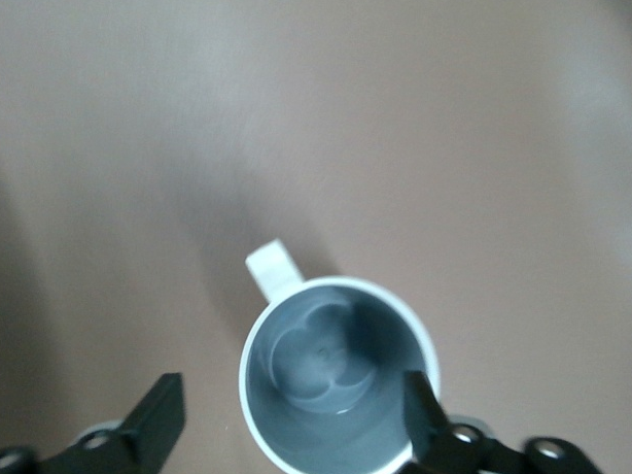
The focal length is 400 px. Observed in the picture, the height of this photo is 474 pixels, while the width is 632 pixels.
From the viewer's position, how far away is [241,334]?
269mm

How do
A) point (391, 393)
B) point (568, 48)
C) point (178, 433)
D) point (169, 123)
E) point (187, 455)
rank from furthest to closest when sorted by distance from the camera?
point (568, 48), point (169, 123), point (187, 455), point (391, 393), point (178, 433)

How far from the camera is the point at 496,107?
12.30 inches

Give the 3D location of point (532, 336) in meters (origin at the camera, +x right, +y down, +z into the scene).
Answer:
(0.153, 0.070, 0.279)

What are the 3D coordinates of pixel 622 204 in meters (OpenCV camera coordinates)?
(0.238, -0.025, 0.303)

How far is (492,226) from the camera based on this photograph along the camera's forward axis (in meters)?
0.29

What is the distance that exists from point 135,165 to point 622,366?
374mm

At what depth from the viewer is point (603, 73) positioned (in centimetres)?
32.3

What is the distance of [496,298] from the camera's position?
283mm

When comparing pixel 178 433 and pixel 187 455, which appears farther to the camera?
pixel 187 455

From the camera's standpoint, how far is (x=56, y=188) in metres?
0.28

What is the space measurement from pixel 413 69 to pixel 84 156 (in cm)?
25.7

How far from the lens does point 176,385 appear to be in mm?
143

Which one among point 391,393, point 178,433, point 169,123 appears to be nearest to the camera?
point 178,433

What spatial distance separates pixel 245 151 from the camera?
29.4 cm

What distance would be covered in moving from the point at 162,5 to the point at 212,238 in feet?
0.64

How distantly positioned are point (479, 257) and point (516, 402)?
0.10 meters

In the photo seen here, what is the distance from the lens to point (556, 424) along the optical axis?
0.27 m

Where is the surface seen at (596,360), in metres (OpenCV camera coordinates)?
(0.198, 0.087, 0.276)

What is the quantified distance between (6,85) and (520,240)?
1.302ft

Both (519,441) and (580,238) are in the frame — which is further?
(580,238)

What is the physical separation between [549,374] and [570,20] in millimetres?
291

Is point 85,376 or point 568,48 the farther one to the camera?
point 568,48
